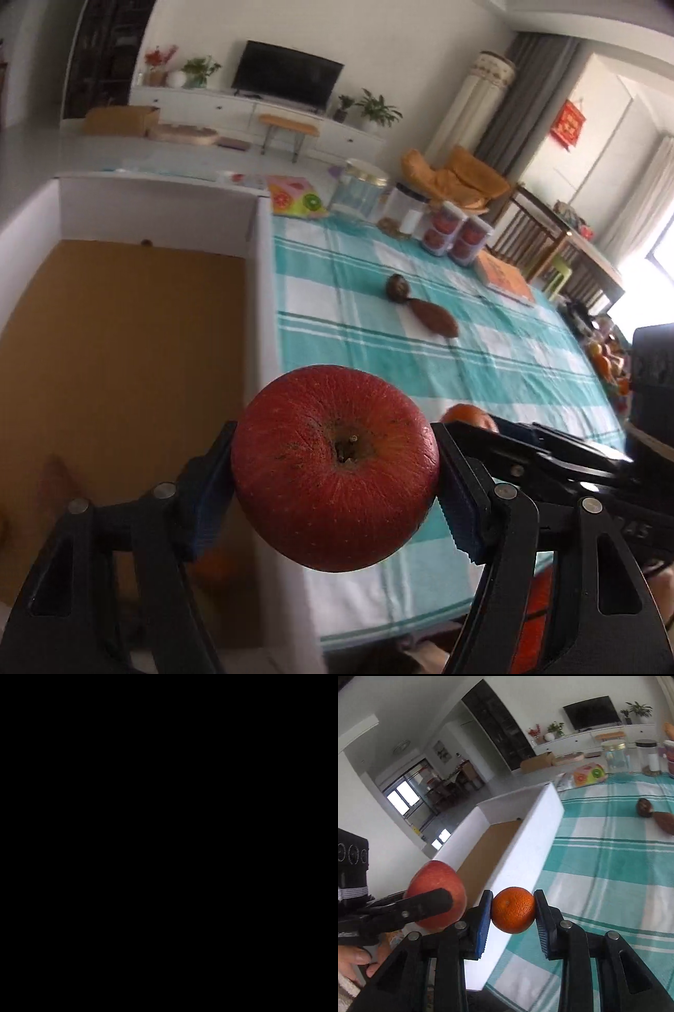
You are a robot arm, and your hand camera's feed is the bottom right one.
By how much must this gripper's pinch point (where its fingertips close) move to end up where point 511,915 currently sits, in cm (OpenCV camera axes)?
(-0.3, 0.1, -3.2)

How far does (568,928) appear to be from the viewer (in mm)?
70

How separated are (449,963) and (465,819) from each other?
0.516 meters

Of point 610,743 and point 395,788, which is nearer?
point 610,743

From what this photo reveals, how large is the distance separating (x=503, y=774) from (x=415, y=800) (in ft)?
10.143

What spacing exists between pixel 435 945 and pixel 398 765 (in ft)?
18.317

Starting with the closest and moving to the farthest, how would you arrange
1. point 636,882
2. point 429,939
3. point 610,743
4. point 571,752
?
point 429,939, point 636,882, point 610,743, point 571,752

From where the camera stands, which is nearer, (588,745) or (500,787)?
(588,745)

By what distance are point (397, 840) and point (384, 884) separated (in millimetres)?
585

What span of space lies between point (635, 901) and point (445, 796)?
192.93 inches

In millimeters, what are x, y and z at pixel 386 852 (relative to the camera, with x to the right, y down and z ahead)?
(-1469, 83, 1549)

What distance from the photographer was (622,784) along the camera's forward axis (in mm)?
371

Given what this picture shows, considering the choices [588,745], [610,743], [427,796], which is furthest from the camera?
[427,796]

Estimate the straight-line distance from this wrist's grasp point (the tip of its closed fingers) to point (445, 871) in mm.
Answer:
64

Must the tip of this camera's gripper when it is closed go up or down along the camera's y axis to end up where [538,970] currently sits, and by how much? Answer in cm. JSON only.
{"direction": "down", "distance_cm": 14.2}

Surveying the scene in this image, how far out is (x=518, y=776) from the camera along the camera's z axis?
297.5cm

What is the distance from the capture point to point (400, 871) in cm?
170.2

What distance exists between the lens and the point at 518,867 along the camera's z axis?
0.874 ft

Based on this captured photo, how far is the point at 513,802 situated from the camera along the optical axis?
48.4 cm

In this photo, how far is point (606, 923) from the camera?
0.177 m

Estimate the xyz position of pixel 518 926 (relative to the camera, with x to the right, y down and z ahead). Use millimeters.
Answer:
(8, 54, 94)

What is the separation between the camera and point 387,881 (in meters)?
1.552

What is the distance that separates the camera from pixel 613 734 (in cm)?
151.4

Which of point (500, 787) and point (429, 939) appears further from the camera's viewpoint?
point (500, 787)

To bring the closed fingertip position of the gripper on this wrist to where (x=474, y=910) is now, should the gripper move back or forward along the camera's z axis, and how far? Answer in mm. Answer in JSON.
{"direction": "back", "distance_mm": 36}

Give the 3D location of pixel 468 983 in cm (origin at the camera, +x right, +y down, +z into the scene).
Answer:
(-6.2, 21.7, 17.3)

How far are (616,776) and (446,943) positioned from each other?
23.53 inches
